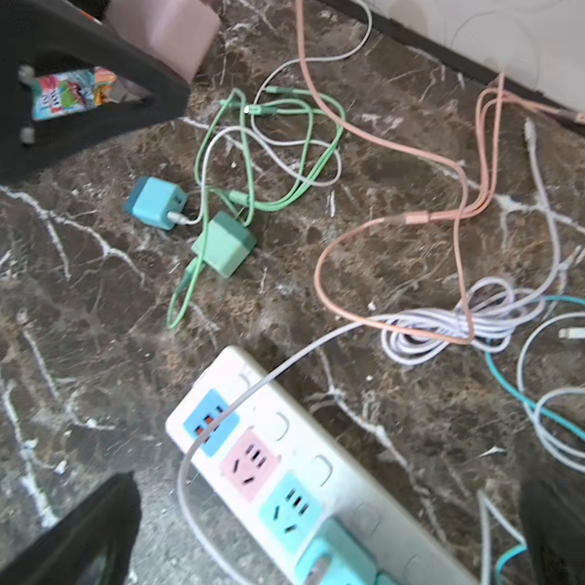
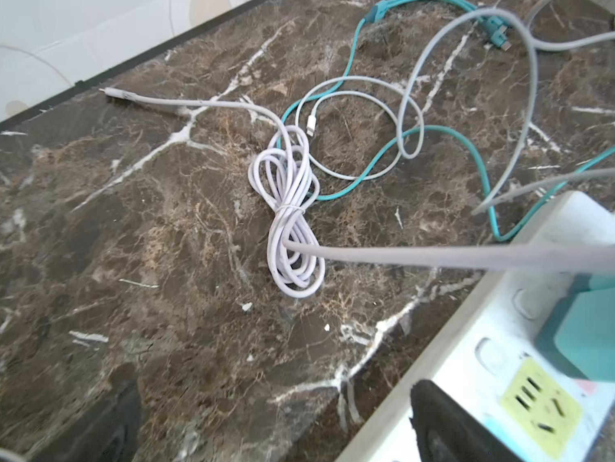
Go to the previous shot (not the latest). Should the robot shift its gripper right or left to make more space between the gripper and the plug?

right

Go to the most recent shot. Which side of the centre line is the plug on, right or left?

right

